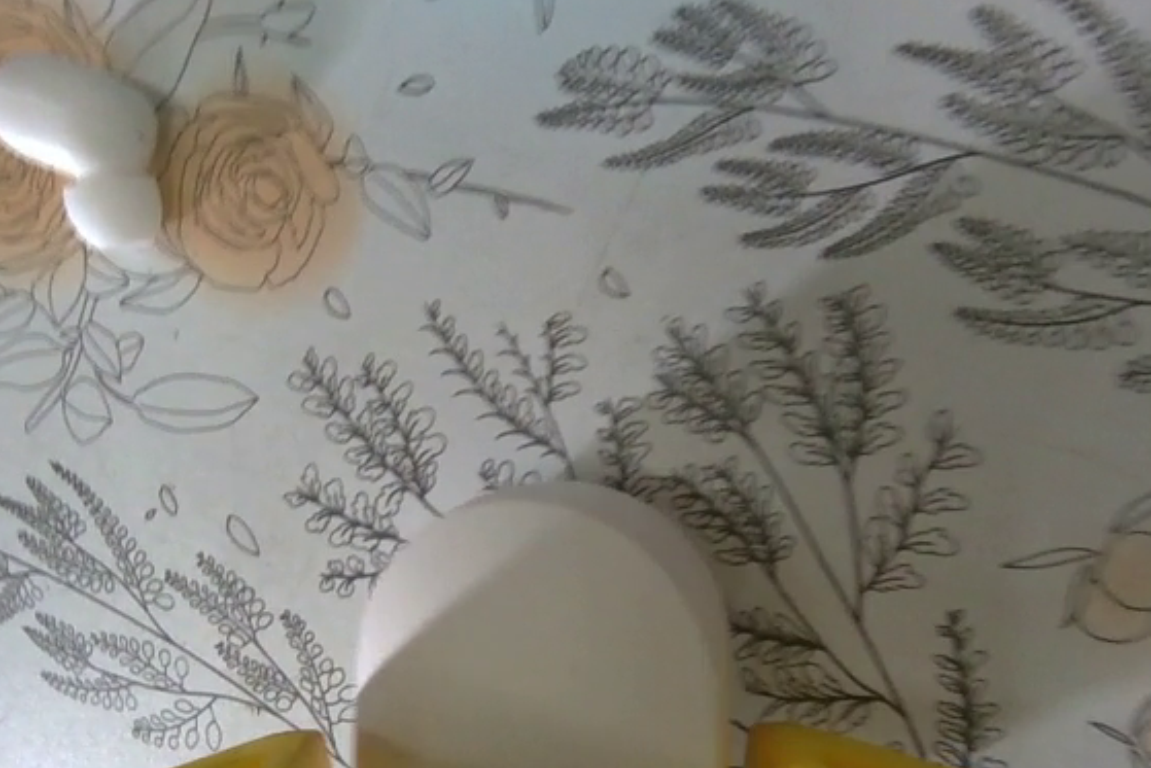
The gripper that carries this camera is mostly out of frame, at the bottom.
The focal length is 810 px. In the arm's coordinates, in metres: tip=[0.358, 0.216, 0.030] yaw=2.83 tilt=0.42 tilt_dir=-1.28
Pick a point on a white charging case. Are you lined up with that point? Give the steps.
White charging case: at (540, 649)
Going straight down, the gripper lands at: (539, 766)
Gap right in the image ≈ 0.003 m
Gap up in the image ≈ 0.017 m
Image right, in the arm's axes = (cos(yaw), sin(yaw)) = (cos(2.83), sin(2.83)) = (-0.952, 0.307)
Image up, in the arm's axes = (-sin(yaw), cos(yaw)) = (-0.307, -0.952)
Move = gap right × image right + gap up × image up = 0.003 × (-0.952, 0.307) + 0.017 × (-0.307, -0.952) = (-0.008, -0.015) m
Goal = tip + move = (0.358, 0.216) + (-0.008, -0.015) = (0.350, 0.201) m
Length of the move = √((-0.008)² + (-0.015)²) = 0.017 m
Lined up (within 0.02 m)? 0.017 < 0.02, so yes
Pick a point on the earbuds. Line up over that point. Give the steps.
Earbuds: at (71, 149)
Going straight down, the gripper lands at: (539, 766)
Gap right in the image ≈ -0.060 m
Gap up in the image ≈ 0.075 m
Image right, in the arm's axes = (cos(yaw), sin(yaw)) = (cos(2.83), sin(2.83)) = (-0.952, 0.307)
Image up, in the arm's axes = (-sin(yaw), cos(yaw)) = (-0.307, -0.952)
Move = gap right × image right + gap up × image up = -0.060 × (-0.952, 0.307) + 0.075 × (-0.307, -0.952) = (0.034, -0.090) m
Goal = tip + move = (0.358, 0.216) + (0.034, -0.090) = (0.392, 0.126) m
Length of the move = √(0.034² + (-0.090)²) = 0.096 m
Lined up to begin with (within 0.02 m)? 0.096 ≥ 0.02, so no
